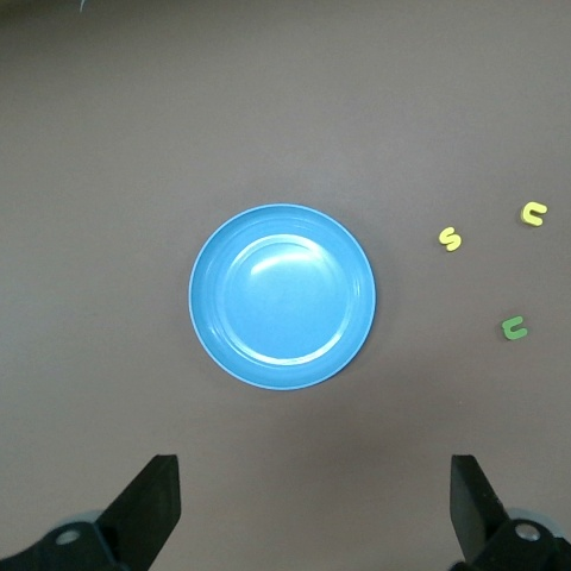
Is the blue plate near (282, 292) more than 3 in in width? Reply YES or NO. YES.
Estimate how far from the lens the blue plate near (282, 292) is. (Unit: inches) Answer in a sentence. The depth is 20.0 in.
